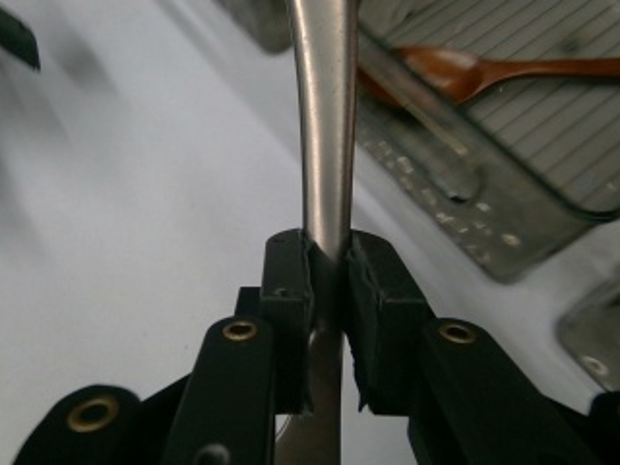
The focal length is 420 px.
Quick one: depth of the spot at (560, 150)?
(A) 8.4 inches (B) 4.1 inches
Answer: (A) 8.4 inches
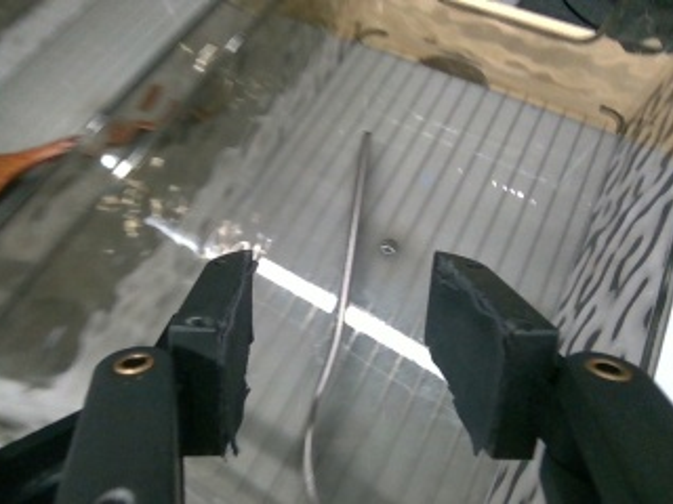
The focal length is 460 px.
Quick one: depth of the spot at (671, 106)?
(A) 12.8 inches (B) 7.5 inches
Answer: (B) 7.5 inches
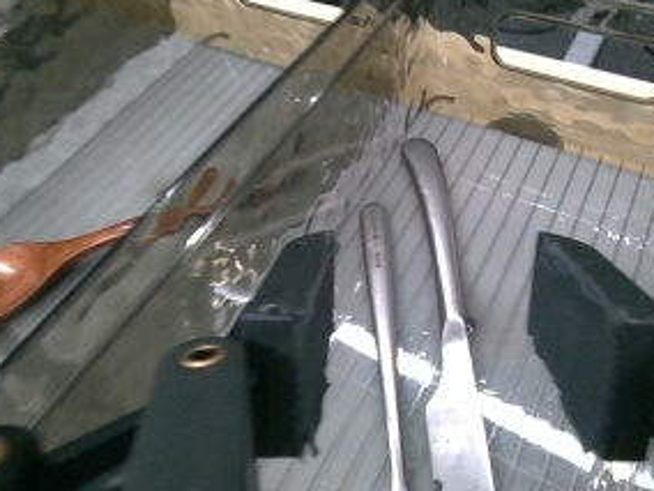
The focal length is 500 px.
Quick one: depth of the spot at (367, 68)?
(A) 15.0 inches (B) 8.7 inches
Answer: (B) 8.7 inches
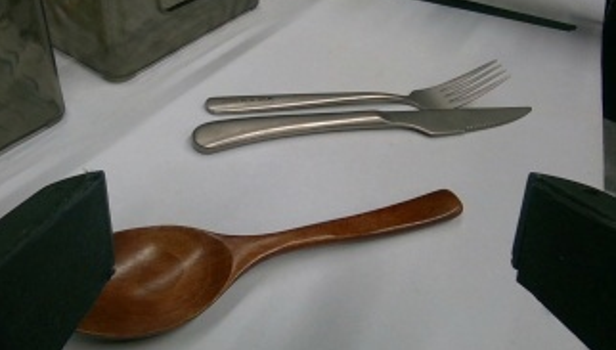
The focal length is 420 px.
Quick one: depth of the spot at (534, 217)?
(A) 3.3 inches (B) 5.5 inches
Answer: (A) 3.3 inches
